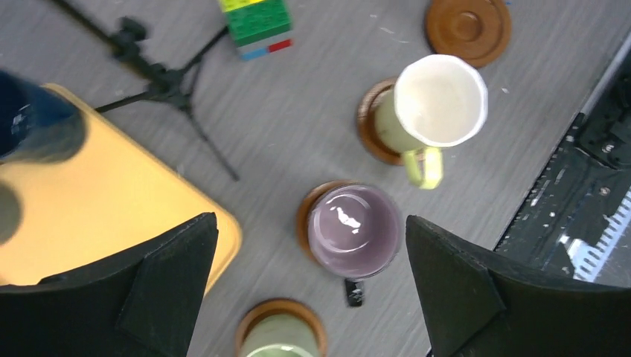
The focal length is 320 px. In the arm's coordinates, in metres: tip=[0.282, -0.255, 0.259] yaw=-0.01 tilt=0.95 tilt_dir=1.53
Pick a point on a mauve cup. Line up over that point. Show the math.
Mauve cup: at (356, 224)
Going straight down, the gripper lands at: (304, 210)
Error right in the picture: about 0.061 m
Error up in the picture: about -0.017 m
Picture right, in the arm's axes = (cos(yaw), sin(yaw)) = (cos(-0.01), sin(-0.01)) = (1.000, -0.010)
Picture up, in the arm's axes = (-sin(yaw), cos(yaw)) = (0.010, 1.000)
Move = error right * picture right + error up * picture up = 0.061 * (1.000, -0.010) + (-0.017) * (0.010, 1.000) = (0.061, -0.018) m
Target = tip + move = (0.282, -0.255) + (0.061, -0.018) = (0.343, -0.273) m
Distance to move = sqrt(0.061^2 + (-0.018)^2) = 0.064 m
Lined up to begin with (within 0.02 m)? 0.064 >= 0.02, so no
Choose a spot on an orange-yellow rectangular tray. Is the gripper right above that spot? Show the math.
Orange-yellow rectangular tray: at (108, 198)
Going straight down, the gripper lands at: (304, 210)
Error right in the picture: about -0.232 m
Error up in the picture: about 0.014 m
Picture right, in the arm's axes = (cos(yaw), sin(yaw)) = (cos(-0.01), sin(-0.01)) = (1.000, -0.010)
Picture up, in the arm's axes = (-sin(yaw), cos(yaw)) = (0.010, 1.000)
Move = error right * picture right + error up * picture up = -0.232 * (1.000, -0.010) + 0.014 * (0.010, 1.000) = (-0.232, 0.016) m
Target = tip + move = (0.282, -0.255) + (-0.232, 0.016) = (0.050, -0.239) m
Distance to move = sqrt((-0.232)^2 + 0.016^2) = 0.233 m
Lined up (within 0.02 m)? 0.233 >= 0.02, so no
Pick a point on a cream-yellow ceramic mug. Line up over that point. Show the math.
Cream-yellow ceramic mug: at (430, 113)
Going straight down, the gripper lands at: (304, 210)
Error right in the picture: about 0.109 m
Error up in the picture: about 0.086 m
Picture right, in the arm's axes = (cos(yaw), sin(yaw)) = (cos(-0.01), sin(-0.01)) = (1.000, -0.010)
Picture up, in the arm's axes = (-sin(yaw), cos(yaw)) = (0.010, 1.000)
Move = error right * picture right + error up * picture up = 0.109 * (1.000, -0.010) + 0.086 * (0.010, 1.000) = (0.110, 0.085) m
Target = tip + move = (0.282, -0.255) + (0.110, 0.085) = (0.392, -0.170) m
Distance to move = sqrt(0.110^2 + 0.085^2) = 0.139 m
Lined up to begin with (within 0.02 m)? 0.139 >= 0.02, so no
